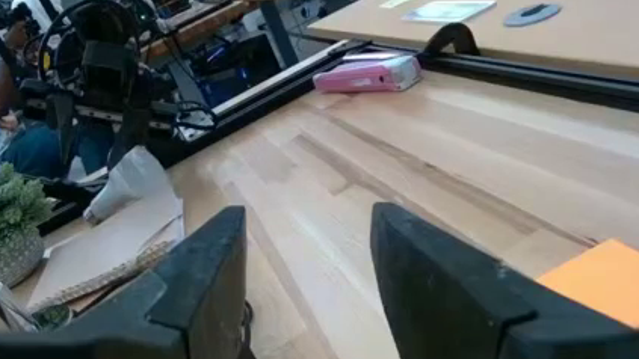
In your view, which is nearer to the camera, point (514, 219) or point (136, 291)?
point (136, 291)

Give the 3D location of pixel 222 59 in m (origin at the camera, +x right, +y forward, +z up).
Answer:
(-0.504, 2.462, 0.623)

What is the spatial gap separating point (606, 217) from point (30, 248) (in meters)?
0.622

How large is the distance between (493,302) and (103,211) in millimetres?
636

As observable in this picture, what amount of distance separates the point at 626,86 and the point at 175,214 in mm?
440

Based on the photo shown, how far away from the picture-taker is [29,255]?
60.0 cm

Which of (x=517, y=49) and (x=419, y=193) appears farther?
(x=517, y=49)

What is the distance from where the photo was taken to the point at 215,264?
7.4cm

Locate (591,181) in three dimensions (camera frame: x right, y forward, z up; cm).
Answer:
(17.9, 34.8, -0.1)

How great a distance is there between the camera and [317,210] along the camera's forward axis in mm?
445

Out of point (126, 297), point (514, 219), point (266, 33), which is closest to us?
point (126, 297)

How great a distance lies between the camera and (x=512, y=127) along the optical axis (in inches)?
17.19

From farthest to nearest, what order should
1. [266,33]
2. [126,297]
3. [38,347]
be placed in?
[266,33] > [126,297] > [38,347]

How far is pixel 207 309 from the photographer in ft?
0.214

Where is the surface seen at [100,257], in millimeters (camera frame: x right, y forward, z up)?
(-246, 531, -87)

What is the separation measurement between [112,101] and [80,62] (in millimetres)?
62

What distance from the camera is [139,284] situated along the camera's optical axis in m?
0.066

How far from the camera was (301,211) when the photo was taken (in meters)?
0.452

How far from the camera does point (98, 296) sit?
47.1cm

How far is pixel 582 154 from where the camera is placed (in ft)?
1.230

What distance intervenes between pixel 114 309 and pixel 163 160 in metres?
0.666

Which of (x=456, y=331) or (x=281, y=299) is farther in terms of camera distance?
(x=281, y=299)

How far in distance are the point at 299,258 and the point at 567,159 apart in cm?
21.1
